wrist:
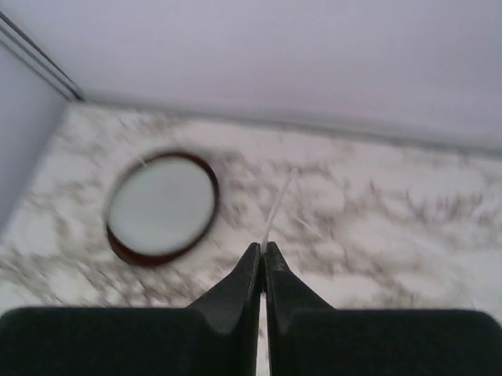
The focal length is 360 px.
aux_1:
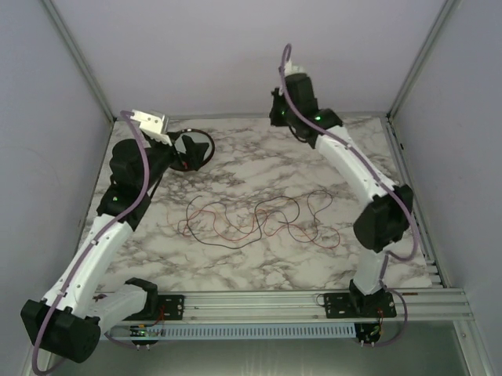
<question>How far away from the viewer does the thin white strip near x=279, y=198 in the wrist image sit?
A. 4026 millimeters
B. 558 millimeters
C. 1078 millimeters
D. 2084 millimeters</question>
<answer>B</answer>
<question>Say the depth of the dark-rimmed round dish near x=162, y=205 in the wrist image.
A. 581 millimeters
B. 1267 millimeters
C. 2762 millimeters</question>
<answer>A</answer>
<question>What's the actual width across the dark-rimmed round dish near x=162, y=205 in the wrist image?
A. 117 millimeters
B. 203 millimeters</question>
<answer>B</answer>
